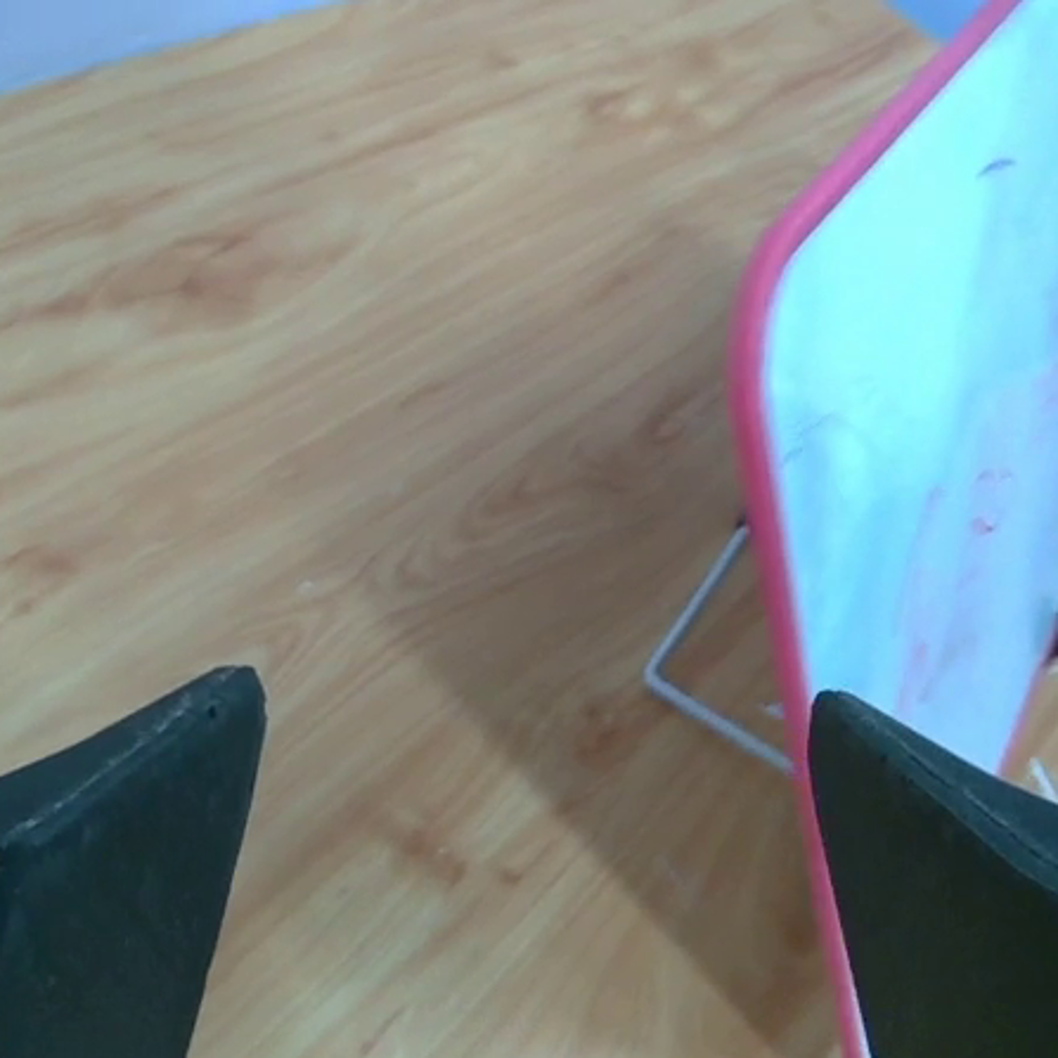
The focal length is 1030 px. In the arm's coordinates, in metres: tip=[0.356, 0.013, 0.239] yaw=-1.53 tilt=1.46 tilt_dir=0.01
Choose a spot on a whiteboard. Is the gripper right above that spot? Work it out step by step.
Whiteboard: pixel (933, 391)
Where the gripper would land: (370, 1006)
Gap right in the image: about 0.109 m
Gap up in the image: about 0.118 m
Image right, in the arm's axes = (cos(yaw), sin(yaw)) = (cos(-1.53), sin(-1.53)) = (0.041, -0.999)
Image up, in the arm's axes = (-sin(yaw), cos(yaw)) = (0.999, 0.041)
Move = gap right * image right + gap up * image up = 0.109 * (0.041, -0.999) + 0.118 * (0.999, 0.041) = (0.122, -0.104) m
Target = tip + move = (0.356, 0.013) + (0.122, -0.104) = (0.478, -0.091) m
Distance to move = sqrt(0.122^2 + (-0.104)^2) = 0.160 m
Lined up (within 0.02 m)? 0.160 >= 0.02, so no
